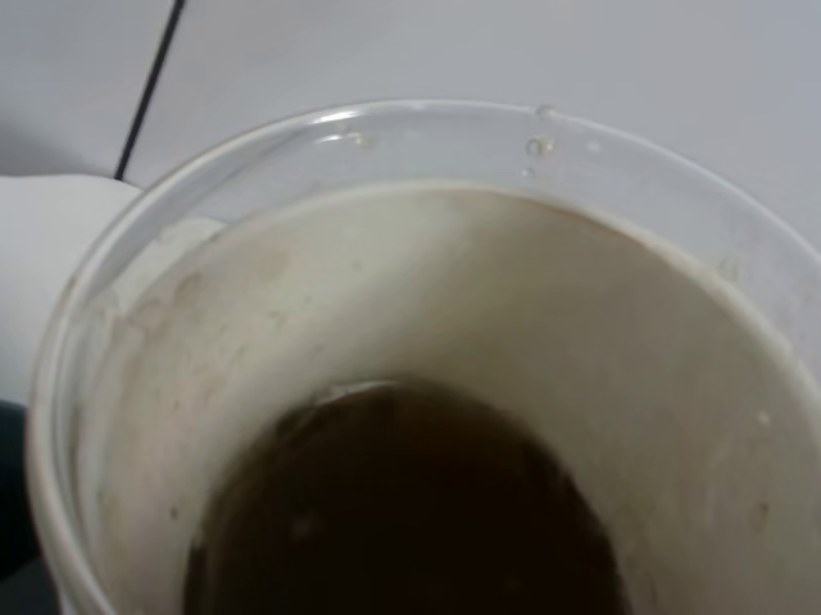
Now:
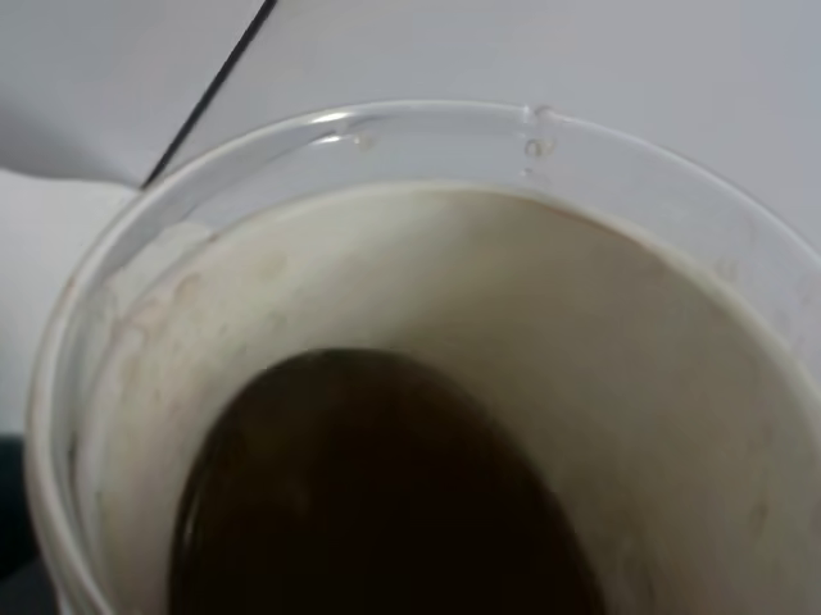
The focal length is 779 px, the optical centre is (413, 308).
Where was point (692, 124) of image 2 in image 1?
[648, 62]
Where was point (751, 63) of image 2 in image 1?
out of view
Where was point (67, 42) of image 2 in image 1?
[30, 45]
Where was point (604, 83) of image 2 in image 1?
[555, 29]
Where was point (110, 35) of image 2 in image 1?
[71, 33]
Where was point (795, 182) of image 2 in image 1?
[761, 110]
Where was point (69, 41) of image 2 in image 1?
[32, 43]
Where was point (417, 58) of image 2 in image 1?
[368, 23]
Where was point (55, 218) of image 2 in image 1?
[26, 211]
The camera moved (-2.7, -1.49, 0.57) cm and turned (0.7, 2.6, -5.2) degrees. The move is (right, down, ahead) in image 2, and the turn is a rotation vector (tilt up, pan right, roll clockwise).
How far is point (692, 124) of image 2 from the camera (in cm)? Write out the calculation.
In image 1: (648, 62)
Lens distortion: small
Corrected for the turn = (648, 62) rotated by (-0.7, -2.6, 5.2) degrees = (630, 96)
Shift in x = 630 - 692 = -62 px
Pixels from centre = 630 - 413 = 217 px
Depth = (focal length * move right - pixels from centre * move ahead) / shift = (779 * (-2.7) - 217 * 0.57) / (-62) = (-2103.3 - 123.69) / (-62) = -2226.99 / (-62) = 35.9 cm
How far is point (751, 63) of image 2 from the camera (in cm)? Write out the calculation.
In image 1: out of view, so can't triangulate
Estimated depth ~ 33.5 cm
